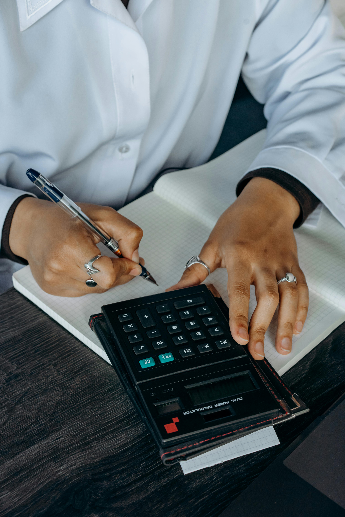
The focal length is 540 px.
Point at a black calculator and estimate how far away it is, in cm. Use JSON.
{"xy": [191, 371], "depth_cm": 34.6}
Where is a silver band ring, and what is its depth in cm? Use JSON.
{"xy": [91, 271], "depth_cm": 38.8}
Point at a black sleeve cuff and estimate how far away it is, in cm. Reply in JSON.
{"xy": [288, 186], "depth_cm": 47.6}
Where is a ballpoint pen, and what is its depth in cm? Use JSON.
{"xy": [79, 216], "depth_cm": 39.8}
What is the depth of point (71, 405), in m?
0.35
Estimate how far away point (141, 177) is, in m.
0.60
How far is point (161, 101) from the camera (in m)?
0.57
